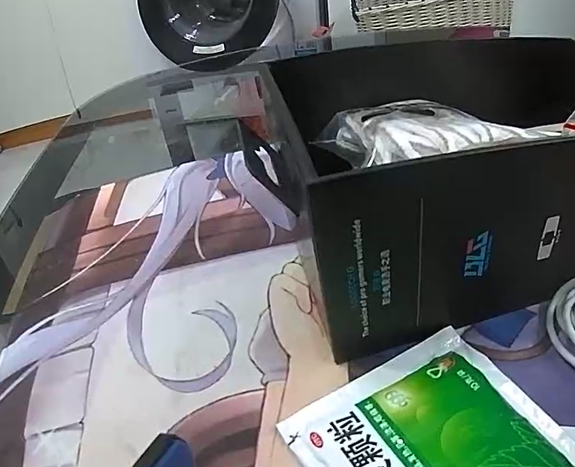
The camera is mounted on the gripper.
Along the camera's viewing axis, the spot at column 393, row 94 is 0.221 metres out.
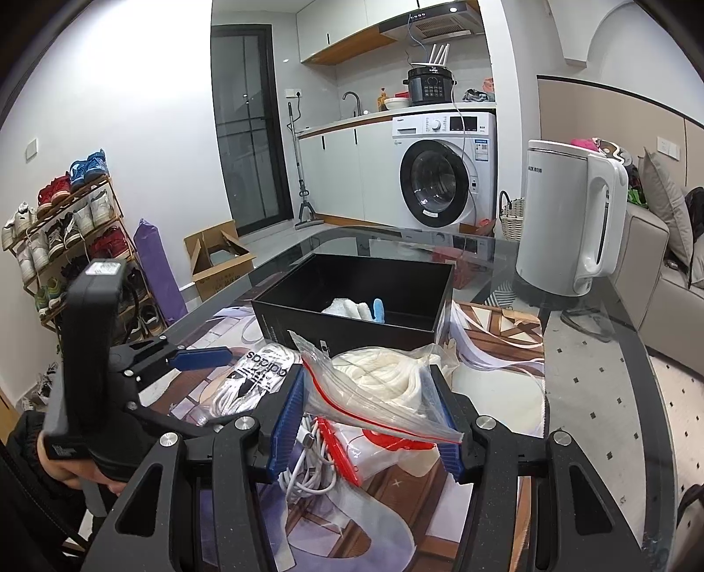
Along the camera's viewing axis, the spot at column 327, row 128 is 1.908 metres out.
